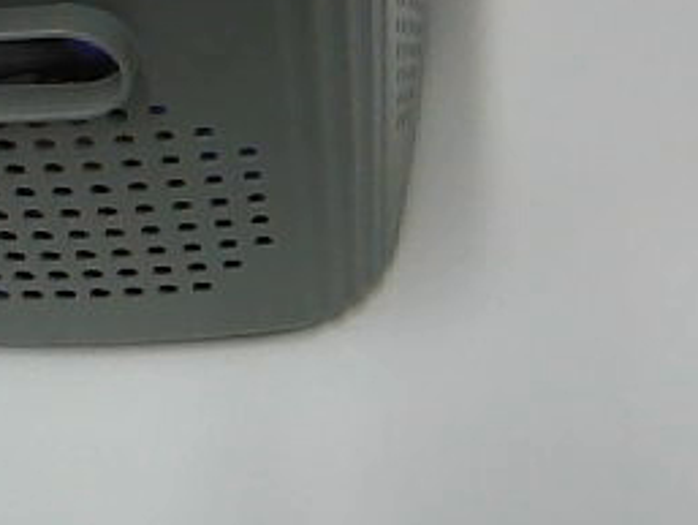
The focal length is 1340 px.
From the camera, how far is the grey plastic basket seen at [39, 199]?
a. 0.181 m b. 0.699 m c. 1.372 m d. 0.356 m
d. 0.356 m
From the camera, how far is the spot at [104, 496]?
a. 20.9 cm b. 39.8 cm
b. 39.8 cm
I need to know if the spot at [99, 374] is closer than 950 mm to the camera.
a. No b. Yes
b. Yes
